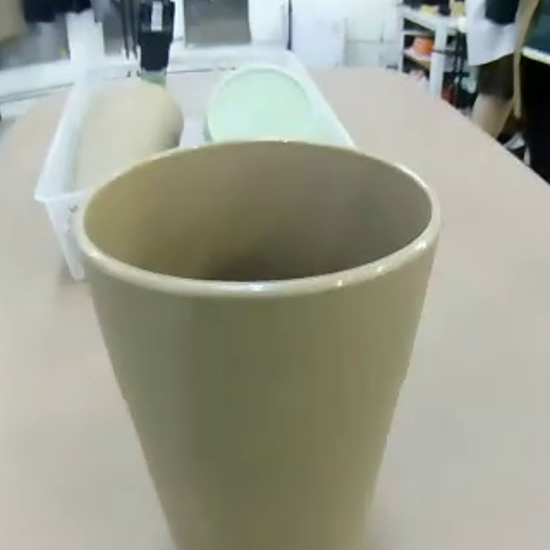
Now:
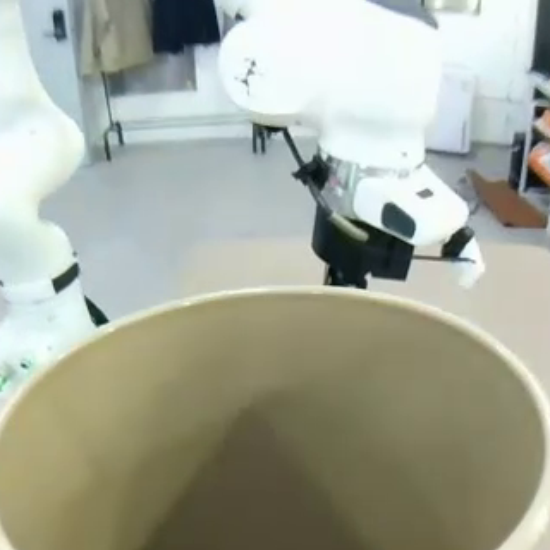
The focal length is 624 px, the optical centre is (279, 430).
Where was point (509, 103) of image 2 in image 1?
[382, 44]
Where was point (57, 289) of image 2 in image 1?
out of view
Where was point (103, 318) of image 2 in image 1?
out of view
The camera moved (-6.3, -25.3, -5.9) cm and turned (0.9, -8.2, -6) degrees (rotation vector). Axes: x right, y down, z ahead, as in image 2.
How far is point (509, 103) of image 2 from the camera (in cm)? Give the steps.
Same point in image 1: (382, 44)
Lens distortion: too large to triangulate
Estimated depth ~ 348.0 cm
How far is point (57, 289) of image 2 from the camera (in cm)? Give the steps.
Same point in image 1: out of view, so can't triangulate
Estimated depth ~ 79.6 cm
